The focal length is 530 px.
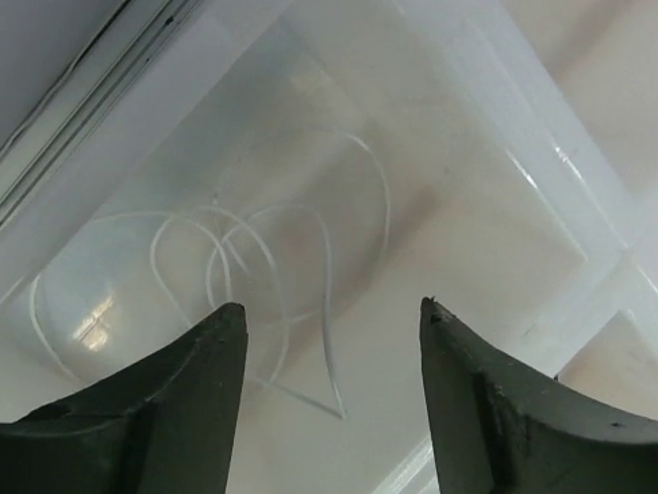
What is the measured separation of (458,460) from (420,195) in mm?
123

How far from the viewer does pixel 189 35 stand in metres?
0.10

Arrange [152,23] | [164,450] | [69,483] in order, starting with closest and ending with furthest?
1. [69,483]
2. [164,450]
3. [152,23]

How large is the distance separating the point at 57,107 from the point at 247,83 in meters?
0.06

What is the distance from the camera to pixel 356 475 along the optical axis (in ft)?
0.51

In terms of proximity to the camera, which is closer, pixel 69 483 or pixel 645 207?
pixel 69 483

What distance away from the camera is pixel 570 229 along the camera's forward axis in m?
0.14

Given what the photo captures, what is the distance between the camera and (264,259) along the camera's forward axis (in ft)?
0.65

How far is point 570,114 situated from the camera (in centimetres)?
12.8

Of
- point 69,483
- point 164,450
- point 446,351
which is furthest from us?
point 446,351

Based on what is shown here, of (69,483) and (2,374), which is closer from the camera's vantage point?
(69,483)

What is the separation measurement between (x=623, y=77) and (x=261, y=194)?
160 millimetres

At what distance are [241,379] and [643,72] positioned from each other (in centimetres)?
20.8

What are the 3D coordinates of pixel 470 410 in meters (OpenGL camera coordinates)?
(0.025, -0.028, -0.091)

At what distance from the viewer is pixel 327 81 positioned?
184 mm

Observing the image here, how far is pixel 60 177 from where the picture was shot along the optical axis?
0.10 metres

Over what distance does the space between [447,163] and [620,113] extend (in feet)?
0.38

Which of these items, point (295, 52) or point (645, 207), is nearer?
point (645, 207)

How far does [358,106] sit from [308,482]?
0.13m

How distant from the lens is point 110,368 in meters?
0.19

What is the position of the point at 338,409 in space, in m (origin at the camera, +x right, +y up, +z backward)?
(0.004, -0.067, -0.218)

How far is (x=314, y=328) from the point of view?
0.692ft

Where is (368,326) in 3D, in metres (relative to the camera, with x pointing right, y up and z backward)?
(0.016, -0.032, -0.213)
